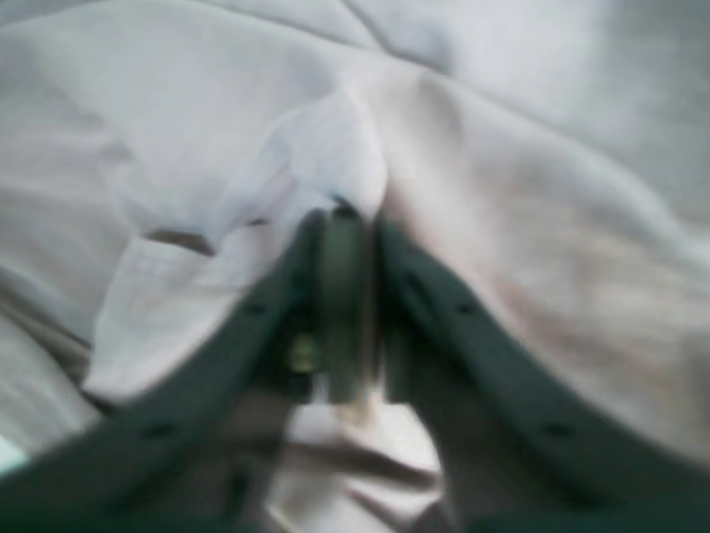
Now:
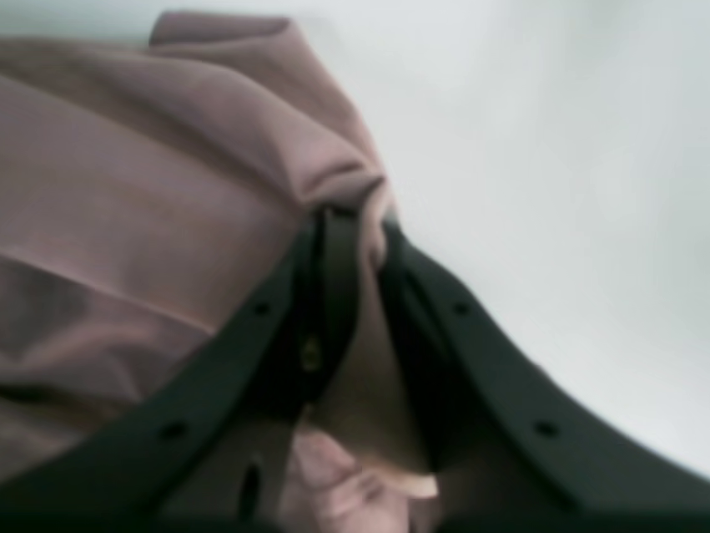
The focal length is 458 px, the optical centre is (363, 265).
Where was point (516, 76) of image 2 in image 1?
out of view
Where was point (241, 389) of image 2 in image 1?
on the gripper
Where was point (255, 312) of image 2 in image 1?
on the gripper
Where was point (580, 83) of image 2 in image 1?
out of view
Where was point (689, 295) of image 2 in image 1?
out of view
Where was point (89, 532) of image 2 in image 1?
on the gripper
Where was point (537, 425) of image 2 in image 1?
on the gripper
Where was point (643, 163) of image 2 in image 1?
out of view
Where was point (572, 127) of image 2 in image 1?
out of view
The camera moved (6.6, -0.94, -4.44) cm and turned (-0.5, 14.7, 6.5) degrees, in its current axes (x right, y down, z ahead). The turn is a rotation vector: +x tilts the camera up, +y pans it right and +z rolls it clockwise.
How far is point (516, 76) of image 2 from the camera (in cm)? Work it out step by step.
Same point in image 1: out of view, so can't triangulate
Depth ~ 20.7 cm
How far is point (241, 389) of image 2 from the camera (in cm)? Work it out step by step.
Same point in image 1: it moves with the camera, so can't triangulate
Depth ~ 6.5 cm
